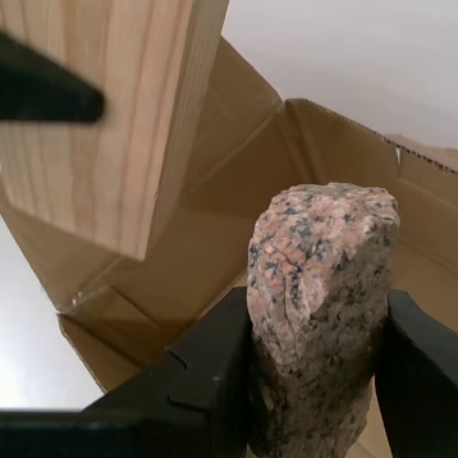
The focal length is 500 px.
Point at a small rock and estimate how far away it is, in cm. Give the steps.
Location: (321, 246)
Endpoints: (250, 317), (380, 334)
Span in pixels = √((380 - 250)² + (334 - 317)²) = 131 px
Physical span ≈ 2.4 cm
Distance from the camera = focal length · physical span / span in pixels = 500 · 2.4 / 131 = 9.2 cm
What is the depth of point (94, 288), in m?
0.314
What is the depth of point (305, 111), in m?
0.312
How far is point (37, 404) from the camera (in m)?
0.372
